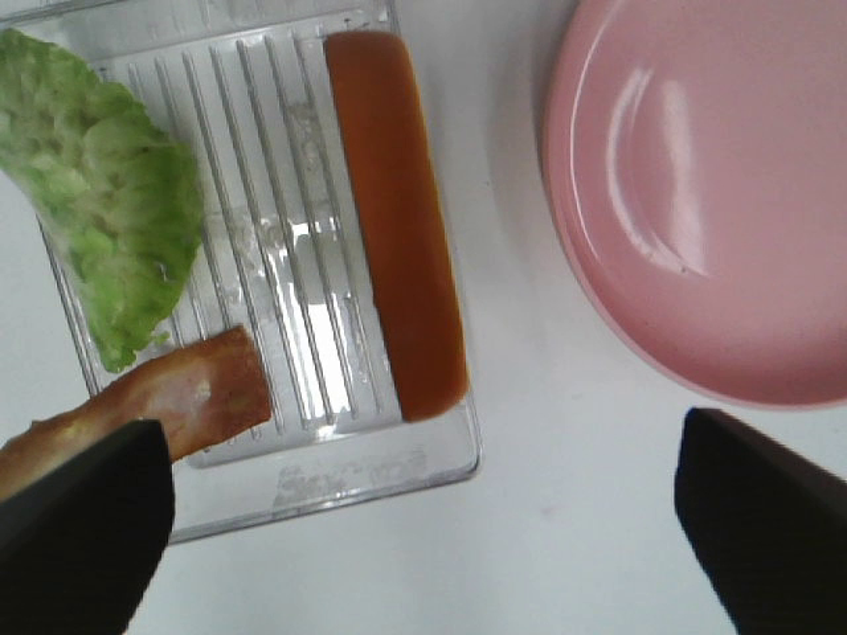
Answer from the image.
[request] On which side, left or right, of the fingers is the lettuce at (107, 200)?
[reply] left
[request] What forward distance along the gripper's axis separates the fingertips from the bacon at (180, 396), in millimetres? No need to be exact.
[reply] 140 mm
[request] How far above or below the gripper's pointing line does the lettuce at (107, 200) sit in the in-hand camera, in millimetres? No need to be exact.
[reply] 16 mm up
